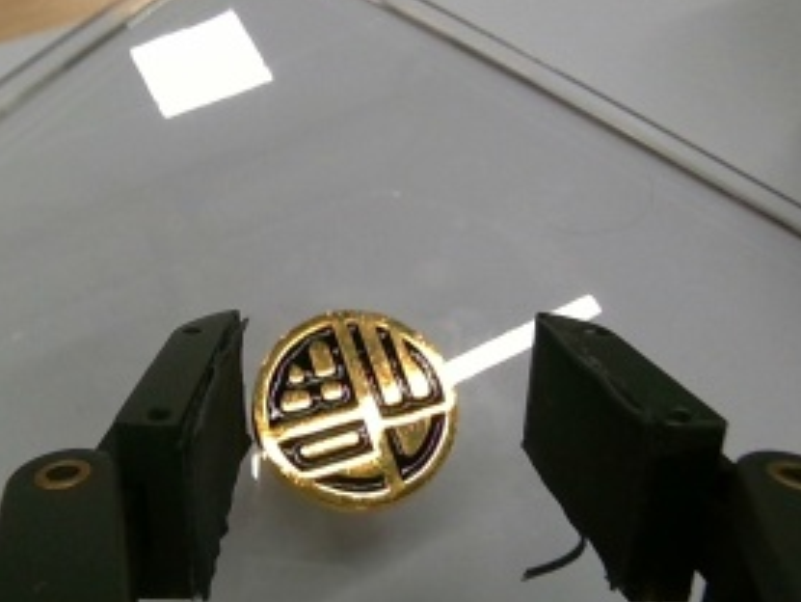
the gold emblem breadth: 0.033 m
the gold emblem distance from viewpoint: 0.102 m
